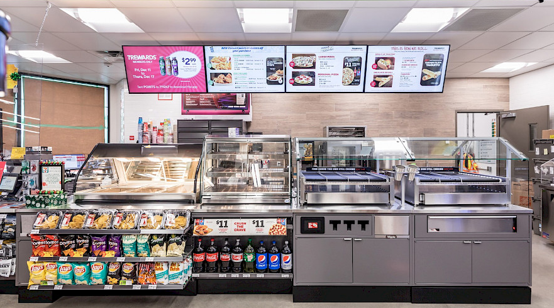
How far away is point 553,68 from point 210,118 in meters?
6.40

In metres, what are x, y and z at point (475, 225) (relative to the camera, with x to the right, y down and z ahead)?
(1.90, 0.69, 2.85)

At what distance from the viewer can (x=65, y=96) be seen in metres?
6.14

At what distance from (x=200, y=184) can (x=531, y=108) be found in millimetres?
6374

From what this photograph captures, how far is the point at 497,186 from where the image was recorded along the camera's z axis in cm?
293

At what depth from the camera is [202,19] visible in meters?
3.63

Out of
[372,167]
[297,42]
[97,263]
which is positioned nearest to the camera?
[97,263]

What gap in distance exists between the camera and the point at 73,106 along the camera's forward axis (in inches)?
247

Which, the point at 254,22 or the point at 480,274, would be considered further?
the point at 254,22

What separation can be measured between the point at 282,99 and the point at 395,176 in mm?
3383

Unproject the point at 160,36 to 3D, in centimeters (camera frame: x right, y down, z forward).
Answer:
(-165, -165, 421)

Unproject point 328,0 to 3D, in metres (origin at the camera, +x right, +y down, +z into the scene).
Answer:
(0.54, -1.61, 3.13)

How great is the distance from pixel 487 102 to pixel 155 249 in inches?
270

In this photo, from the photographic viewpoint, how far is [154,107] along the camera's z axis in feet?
19.5

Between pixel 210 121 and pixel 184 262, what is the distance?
311 cm

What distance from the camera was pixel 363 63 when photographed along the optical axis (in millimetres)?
4046

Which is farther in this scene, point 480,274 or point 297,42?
point 297,42

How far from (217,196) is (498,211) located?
2.73m

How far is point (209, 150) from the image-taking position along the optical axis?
127 inches

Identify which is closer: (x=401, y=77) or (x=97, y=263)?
(x=97, y=263)

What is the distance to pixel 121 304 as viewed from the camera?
2913mm

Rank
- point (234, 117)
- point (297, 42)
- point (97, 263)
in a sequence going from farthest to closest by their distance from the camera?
1. point (234, 117)
2. point (297, 42)
3. point (97, 263)

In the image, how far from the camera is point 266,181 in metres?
3.29
